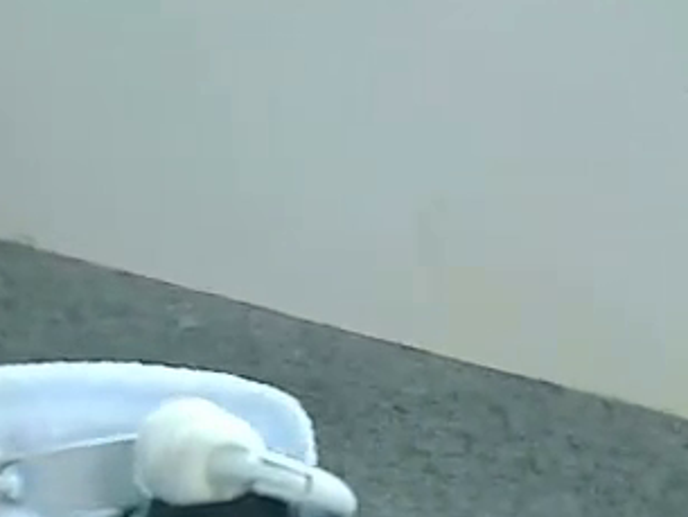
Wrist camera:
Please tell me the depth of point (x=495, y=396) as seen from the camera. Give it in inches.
Depth: 19.1 in.
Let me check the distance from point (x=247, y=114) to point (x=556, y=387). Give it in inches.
roughly 7.9 in
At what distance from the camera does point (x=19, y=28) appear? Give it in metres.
It's 0.466 m away.
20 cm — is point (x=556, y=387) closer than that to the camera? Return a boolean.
False
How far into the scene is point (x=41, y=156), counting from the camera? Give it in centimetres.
Somewhere near 49.5 cm.
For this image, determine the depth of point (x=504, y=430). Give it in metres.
0.461 m from the camera.
